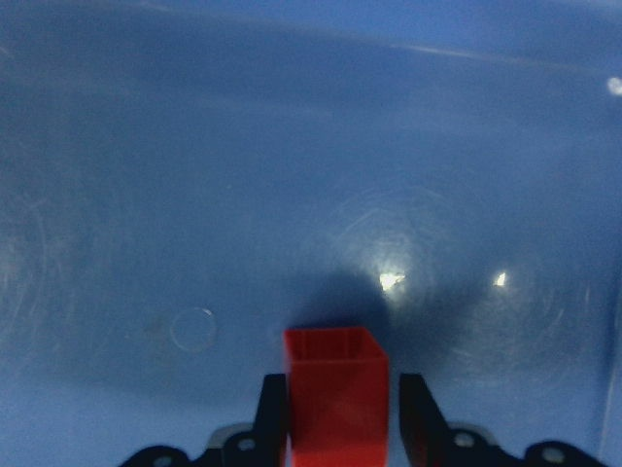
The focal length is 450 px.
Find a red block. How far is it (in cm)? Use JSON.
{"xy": [337, 365], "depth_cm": 13.8}
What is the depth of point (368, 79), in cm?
15.8
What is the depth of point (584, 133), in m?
0.174
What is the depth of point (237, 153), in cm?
15.4
